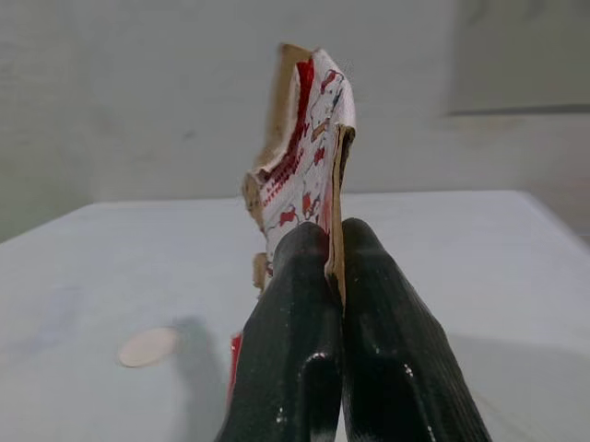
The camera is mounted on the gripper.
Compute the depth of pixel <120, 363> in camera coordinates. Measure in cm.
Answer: About 27.3 centimetres from the camera.
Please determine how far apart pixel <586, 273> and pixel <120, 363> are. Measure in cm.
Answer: My estimate is 41.4 centimetres.
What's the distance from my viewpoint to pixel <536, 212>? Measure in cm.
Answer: Approximately 52.8 centimetres.
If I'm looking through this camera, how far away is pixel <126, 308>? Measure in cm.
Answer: Close to 35.2 centimetres.
